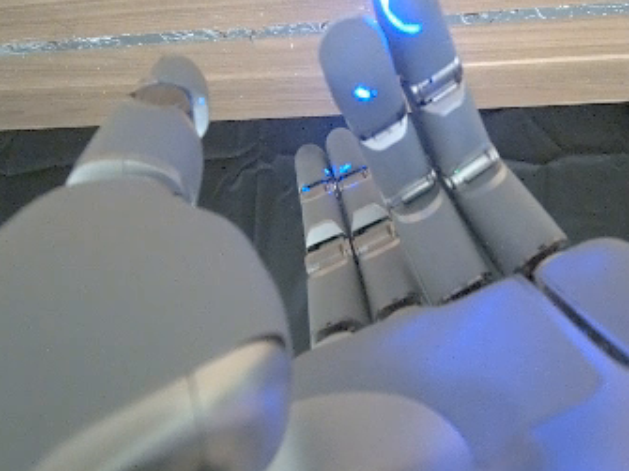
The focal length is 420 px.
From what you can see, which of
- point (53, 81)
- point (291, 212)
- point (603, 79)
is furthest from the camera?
point (291, 212)

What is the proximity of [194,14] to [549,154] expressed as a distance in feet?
1.45

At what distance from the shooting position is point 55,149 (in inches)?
27.28

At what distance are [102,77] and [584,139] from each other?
1.841 ft

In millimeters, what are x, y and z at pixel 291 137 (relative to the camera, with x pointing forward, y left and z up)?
(593, 26, 125)

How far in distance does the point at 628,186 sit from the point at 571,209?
0.252ft

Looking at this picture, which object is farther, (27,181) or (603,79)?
(27,181)

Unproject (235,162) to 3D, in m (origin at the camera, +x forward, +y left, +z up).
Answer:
(0.617, 0.104, 0.096)

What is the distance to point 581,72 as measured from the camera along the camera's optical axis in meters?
0.38

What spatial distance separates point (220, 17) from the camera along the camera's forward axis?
312 millimetres

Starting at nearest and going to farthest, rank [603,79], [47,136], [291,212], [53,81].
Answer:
[603,79] → [53,81] → [291,212] → [47,136]

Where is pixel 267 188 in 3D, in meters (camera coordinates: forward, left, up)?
(0.602, 0.059, 0.061)

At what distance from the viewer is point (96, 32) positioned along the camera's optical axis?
34.9 cm

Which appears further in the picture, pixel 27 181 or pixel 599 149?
pixel 27 181

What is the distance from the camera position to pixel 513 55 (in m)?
0.35

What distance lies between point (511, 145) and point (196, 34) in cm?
39.6

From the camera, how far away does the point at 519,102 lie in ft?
1.61

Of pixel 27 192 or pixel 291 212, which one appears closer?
pixel 291 212

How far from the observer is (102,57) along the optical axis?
1.301ft

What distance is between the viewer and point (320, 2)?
0.28 metres

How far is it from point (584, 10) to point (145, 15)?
313 mm

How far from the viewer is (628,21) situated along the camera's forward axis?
0.907ft

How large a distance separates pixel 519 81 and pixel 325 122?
0.854 feet
